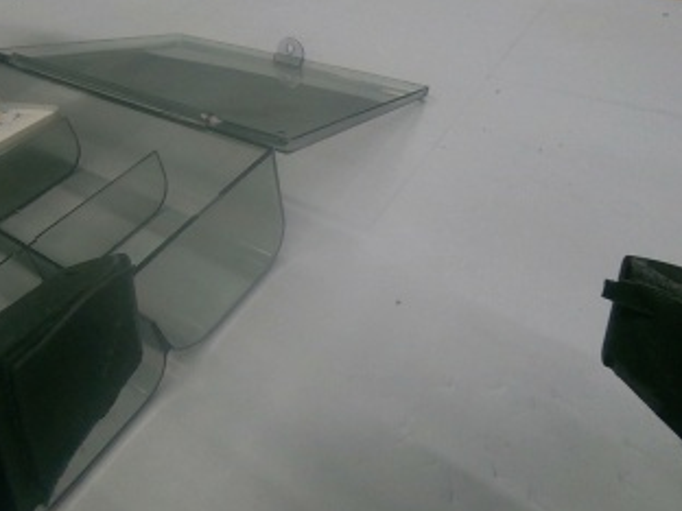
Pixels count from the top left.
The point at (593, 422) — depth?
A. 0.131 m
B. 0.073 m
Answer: A
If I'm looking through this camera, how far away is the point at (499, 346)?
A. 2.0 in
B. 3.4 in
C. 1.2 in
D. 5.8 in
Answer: D
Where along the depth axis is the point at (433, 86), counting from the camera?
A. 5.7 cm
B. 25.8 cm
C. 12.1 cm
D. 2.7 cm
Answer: B
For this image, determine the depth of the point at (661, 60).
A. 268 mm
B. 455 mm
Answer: A
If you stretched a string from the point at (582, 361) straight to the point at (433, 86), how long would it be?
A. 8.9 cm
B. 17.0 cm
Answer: B
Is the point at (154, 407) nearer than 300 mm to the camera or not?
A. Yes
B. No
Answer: A
